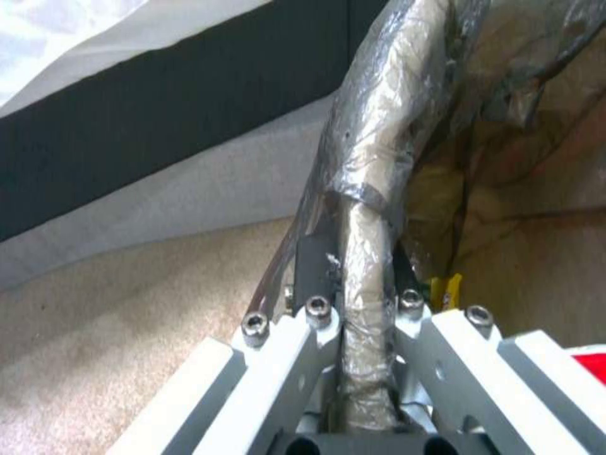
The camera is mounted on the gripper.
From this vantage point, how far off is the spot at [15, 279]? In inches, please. 22.7 in
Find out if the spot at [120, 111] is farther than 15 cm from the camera Yes
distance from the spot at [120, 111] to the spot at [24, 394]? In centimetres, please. 38.7 cm
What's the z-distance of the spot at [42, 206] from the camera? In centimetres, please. 40.5 cm
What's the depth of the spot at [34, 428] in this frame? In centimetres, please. 45.4 cm
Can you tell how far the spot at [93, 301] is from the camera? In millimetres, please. 542 mm
